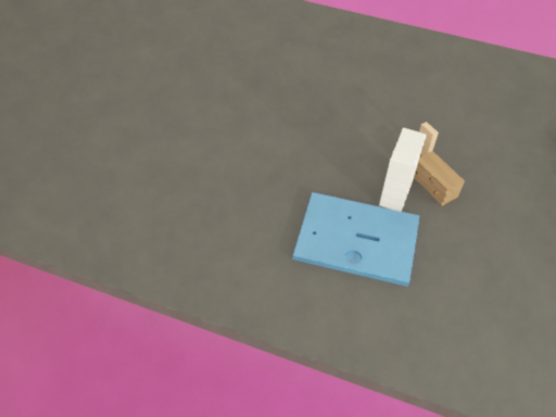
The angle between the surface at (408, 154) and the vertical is 90°.
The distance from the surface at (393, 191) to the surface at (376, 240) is 8 centimetres.
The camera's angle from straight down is 38°.
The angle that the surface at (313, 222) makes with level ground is 0°.
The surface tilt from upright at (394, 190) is 0°.
